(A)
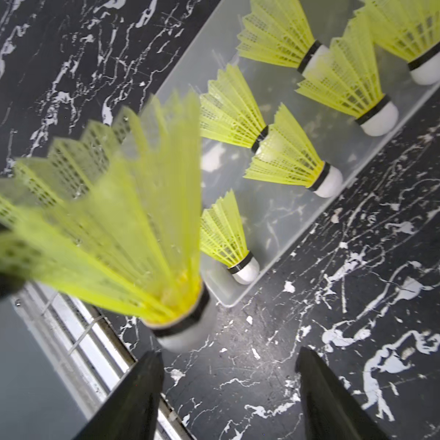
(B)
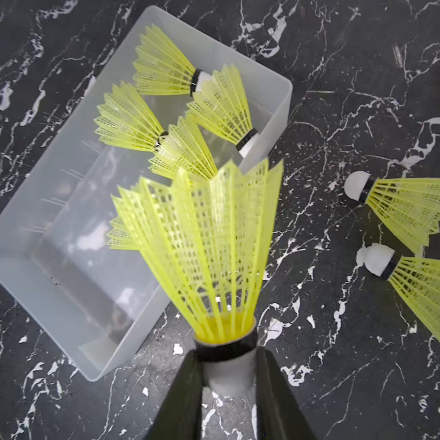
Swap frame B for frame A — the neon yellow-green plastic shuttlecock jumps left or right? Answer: right
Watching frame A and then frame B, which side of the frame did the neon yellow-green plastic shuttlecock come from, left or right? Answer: right
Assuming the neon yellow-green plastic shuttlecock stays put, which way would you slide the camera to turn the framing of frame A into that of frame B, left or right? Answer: right
